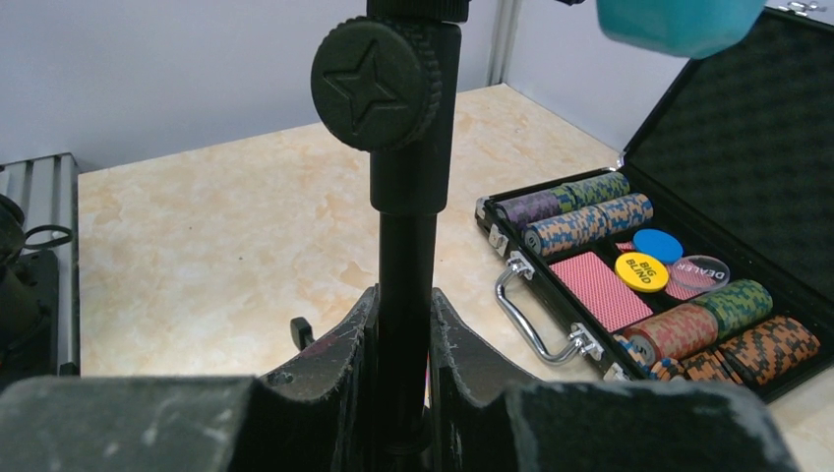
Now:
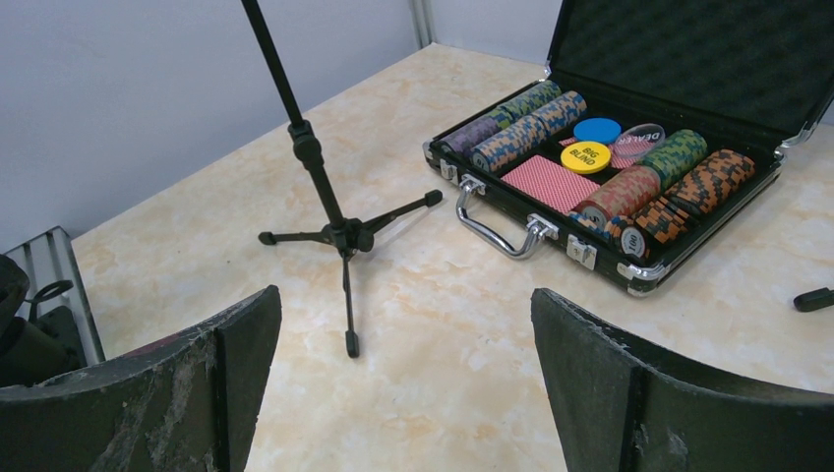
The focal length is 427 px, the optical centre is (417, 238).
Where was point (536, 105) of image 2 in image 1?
[602, 197]
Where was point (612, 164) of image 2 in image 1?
[666, 289]
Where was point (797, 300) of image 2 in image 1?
out of view
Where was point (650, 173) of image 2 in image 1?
[711, 320]
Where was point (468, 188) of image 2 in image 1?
[516, 267]
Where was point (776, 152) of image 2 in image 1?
out of view
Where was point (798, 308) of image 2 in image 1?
out of view
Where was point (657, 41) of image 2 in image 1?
[747, 177]
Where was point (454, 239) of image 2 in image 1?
[486, 316]
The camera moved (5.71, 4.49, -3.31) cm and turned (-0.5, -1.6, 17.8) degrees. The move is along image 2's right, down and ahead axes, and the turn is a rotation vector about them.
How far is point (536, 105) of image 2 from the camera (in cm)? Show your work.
Same point in image 1: (602, 197)
Lens distortion: small
With the camera's turn undone = (602, 197) rotated by (0.5, 1.6, -17.8) degrees = (594, 136)
Parallax in x = 594 - 536 = 58 px
Pixels from centre = 594 - 417 = 177 px
Depth = (focal length · move right - pixels from centre · move ahead) / parallax = (427 · 5.71 - 177 · (-3.31)) / 58 = (2438.17 - (-585.87)) / 58 = 3024.04 / 58 = 52.1 cm
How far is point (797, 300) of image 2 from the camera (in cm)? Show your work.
Same point in image 1: out of view, so can't triangulate
Depth ≈ 31.0 cm
